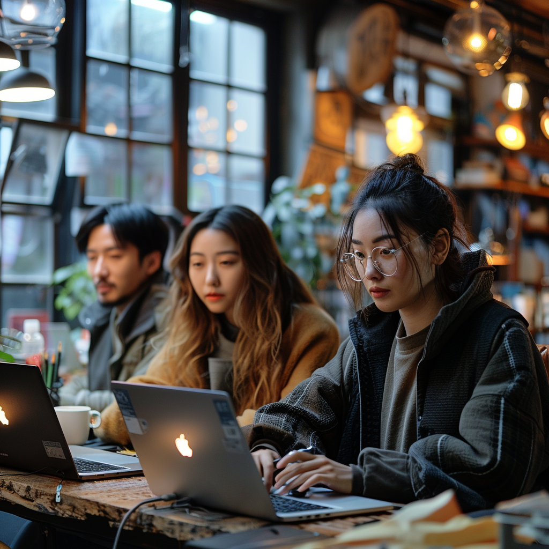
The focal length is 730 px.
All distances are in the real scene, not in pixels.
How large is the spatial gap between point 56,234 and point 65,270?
232 millimetres

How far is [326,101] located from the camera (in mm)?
4879

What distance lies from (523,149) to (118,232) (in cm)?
470

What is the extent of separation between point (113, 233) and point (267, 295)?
0.77 metres

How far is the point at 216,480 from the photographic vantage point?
113 centimetres

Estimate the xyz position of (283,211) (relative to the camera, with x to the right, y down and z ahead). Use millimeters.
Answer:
(54, -359, 4168)

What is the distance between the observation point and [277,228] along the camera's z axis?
4230 millimetres

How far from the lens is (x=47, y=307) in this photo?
3654 millimetres

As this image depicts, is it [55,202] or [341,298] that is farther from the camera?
[341,298]

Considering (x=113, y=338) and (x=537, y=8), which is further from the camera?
(x=537, y=8)

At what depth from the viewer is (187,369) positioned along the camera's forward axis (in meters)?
2.12

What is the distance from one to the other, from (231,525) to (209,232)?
1157 mm

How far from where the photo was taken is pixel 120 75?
13.0 feet

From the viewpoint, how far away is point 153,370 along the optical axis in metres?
2.20

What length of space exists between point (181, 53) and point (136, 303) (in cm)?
207

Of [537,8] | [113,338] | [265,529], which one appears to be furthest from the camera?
[537,8]

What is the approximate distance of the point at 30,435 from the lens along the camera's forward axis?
149 centimetres

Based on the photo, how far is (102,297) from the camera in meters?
2.60

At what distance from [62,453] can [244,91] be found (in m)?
3.57

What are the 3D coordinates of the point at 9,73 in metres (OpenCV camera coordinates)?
(-0.91, -0.69, 2.52)

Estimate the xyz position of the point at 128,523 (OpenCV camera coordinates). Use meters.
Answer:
(-0.23, 0.40, 1.17)

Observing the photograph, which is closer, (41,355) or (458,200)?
(458,200)

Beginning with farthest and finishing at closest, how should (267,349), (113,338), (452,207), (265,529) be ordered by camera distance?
(113,338) > (267,349) > (452,207) > (265,529)
